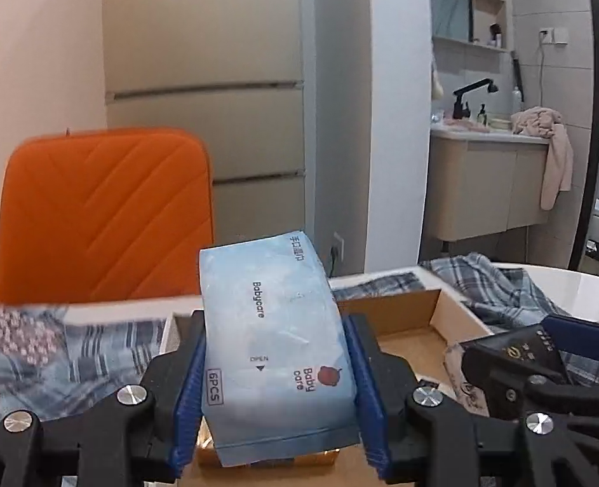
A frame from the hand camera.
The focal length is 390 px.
Say the depth of the spot at pixel (460, 349). I need it in cm.
Answer:
Looking through the camera, the spot at pixel (460, 349) is about 17.3 centimeters away.
please estimate depth for the spot at pixel (270, 98)
I need it in cm.
Answer:
The camera sees the spot at pixel (270, 98) at a depth of 96.8 centimeters.
What's the depth to the spot at pixel (410, 34) (cm)?
Answer:
In camera coordinates, the spot at pixel (410, 34) has a depth of 110.9 centimeters.
The spot at pixel (68, 91) is how far from the spot at pixel (20, 214) (cm)?
Answer:
The spot at pixel (20, 214) and the spot at pixel (68, 91) are 100.5 centimeters apart.
What's the z-distance of the spot at pixel (68, 91) from the camera (cm)?
Answer:
Relative to the camera, the spot at pixel (68, 91) sits at a depth of 118.2 centimeters.
I want to know how far the spot at pixel (20, 214) is from the camera. I need it in cm.
Answer:
In this image, the depth of the spot at pixel (20, 214) is roughly 45.1 centimeters.
